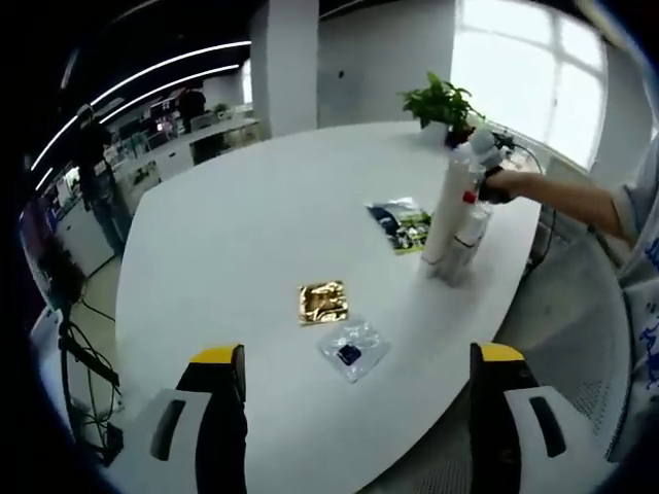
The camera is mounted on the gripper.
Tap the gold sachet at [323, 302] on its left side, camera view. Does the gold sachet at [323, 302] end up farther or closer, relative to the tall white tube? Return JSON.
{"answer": "closer"}
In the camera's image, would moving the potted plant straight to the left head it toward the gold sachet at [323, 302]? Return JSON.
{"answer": "yes"}
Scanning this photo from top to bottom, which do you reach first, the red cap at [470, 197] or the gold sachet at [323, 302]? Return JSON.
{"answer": "the red cap"}
